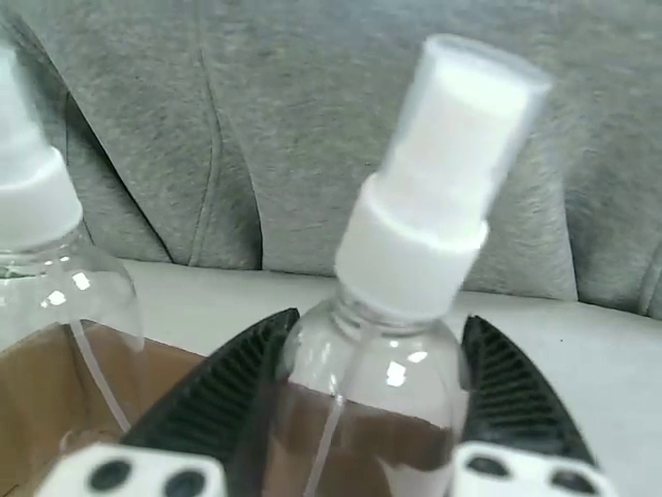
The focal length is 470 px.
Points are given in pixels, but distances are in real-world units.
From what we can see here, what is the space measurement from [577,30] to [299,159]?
0.484 ft

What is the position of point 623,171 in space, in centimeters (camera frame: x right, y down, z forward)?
(13.9, -3.8, 23.1)

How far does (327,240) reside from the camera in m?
0.307

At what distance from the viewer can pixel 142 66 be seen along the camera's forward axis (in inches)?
9.93

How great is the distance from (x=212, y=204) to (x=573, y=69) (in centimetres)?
22.1

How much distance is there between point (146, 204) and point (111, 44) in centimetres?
10.9

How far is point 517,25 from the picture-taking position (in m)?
0.183

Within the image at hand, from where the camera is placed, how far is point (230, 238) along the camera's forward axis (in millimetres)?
330

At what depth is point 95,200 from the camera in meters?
0.331

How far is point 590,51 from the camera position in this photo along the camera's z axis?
7.44 inches

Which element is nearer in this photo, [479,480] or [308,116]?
[479,480]

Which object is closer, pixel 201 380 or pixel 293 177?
pixel 201 380

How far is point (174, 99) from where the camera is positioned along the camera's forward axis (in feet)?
0.858

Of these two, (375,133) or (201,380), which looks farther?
(375,133)

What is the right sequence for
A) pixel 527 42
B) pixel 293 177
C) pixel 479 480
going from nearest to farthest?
1. pixel 479 480
2. pixel 527 42
3. pixel 293 177

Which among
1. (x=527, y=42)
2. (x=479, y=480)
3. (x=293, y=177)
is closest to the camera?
(x=479, y=480)

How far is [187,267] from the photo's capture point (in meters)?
0.342

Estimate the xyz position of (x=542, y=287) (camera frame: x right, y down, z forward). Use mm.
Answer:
(128, 24, 297)

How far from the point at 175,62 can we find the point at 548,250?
0.234 m

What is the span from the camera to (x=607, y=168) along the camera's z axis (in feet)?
0.760

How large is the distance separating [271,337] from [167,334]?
6.97 inches

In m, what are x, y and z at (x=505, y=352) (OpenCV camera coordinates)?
(0.038, 0.024, 0.108)

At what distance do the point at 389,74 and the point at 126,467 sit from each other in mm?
192
